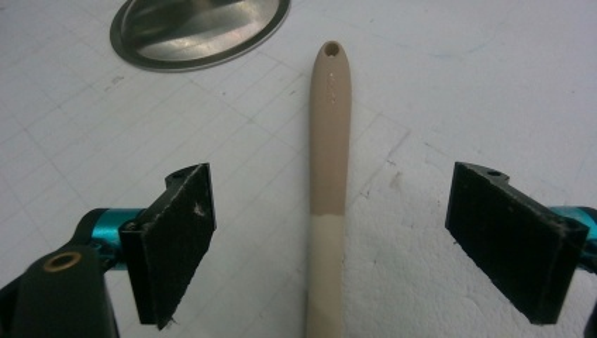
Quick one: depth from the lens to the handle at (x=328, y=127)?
16.2 centimeters or so.
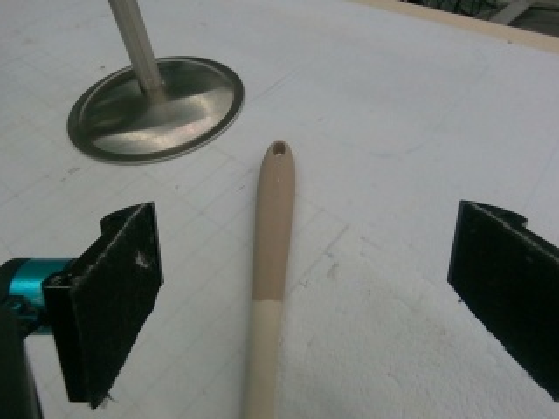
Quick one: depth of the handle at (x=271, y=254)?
20.6 centimeters or so.
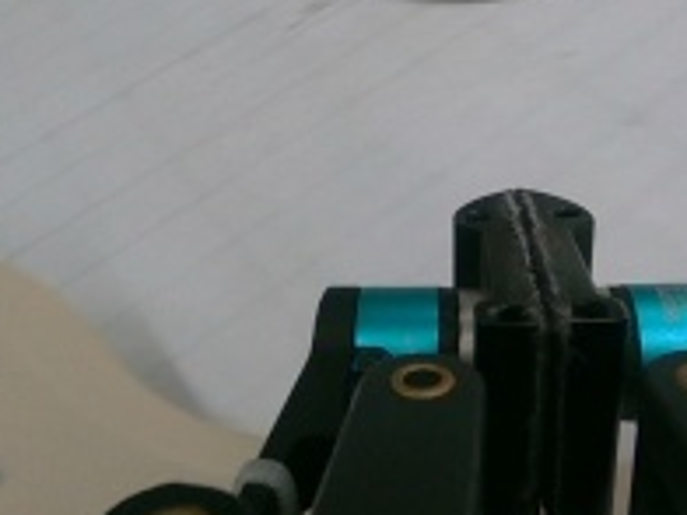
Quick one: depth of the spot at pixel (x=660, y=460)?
6.1 centimeters or so.
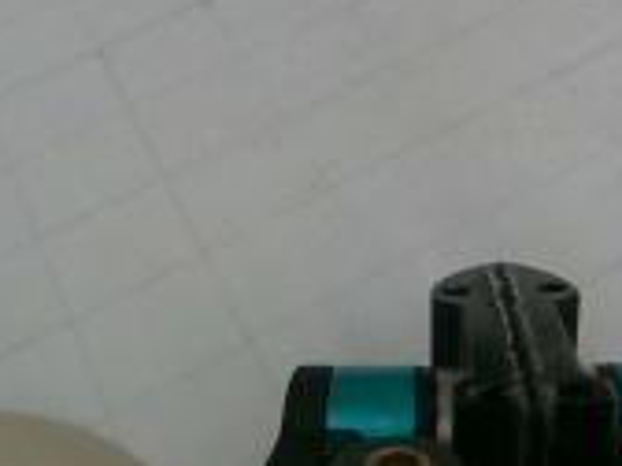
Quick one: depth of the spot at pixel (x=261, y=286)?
13.4 centimeters or so.
